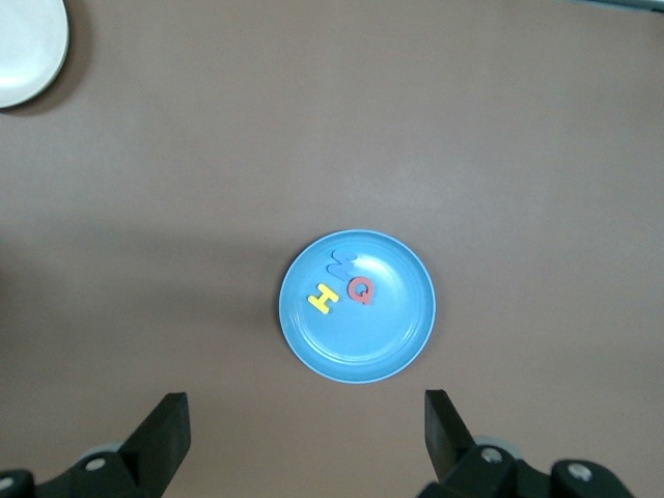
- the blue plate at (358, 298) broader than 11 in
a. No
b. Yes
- a
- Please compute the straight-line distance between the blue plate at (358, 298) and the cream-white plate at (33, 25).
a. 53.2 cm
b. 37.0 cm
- a
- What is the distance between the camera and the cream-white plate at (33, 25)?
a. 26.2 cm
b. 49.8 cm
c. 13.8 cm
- b
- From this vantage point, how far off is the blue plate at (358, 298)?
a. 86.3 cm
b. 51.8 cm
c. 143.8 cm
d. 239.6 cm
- b
